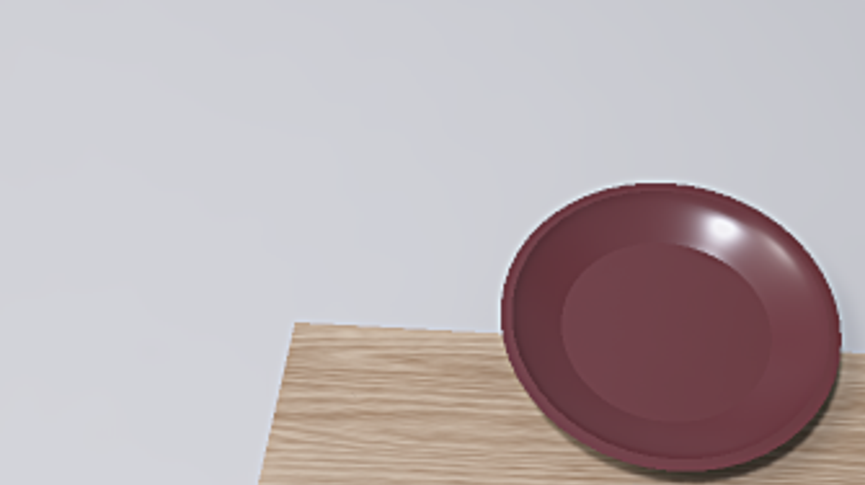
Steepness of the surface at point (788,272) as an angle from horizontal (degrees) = 30
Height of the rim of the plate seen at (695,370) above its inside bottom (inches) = 0.4
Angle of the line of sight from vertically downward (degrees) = 37
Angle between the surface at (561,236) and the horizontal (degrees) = 30
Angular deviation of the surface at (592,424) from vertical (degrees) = 62
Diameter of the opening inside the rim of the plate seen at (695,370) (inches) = 4.9
